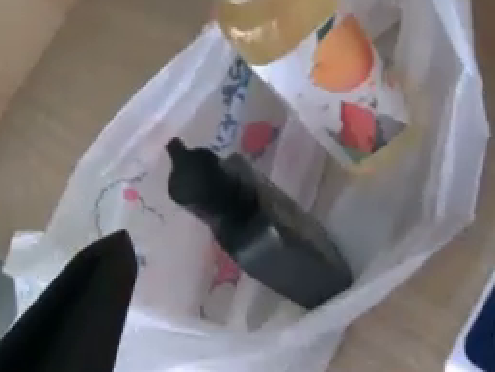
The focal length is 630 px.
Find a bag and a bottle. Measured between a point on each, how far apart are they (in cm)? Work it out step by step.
Bag: pixel (224, 349), depth: about 33.3 cm
Bottle: pixel (301, 41), depth: about 31.9 cm
Difference in the image plane: about 16.3 cm
Depth difference = 33.3 - 31.9 = 1.4 cm
Straight-line distance = sqrt(difference in the image plane^2 + depth difference^2) = sqrt(16.3^2 + 1.4^2) = 16.4 cm
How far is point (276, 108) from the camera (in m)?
0.439
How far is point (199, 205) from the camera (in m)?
0.313
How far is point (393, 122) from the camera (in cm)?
39.3
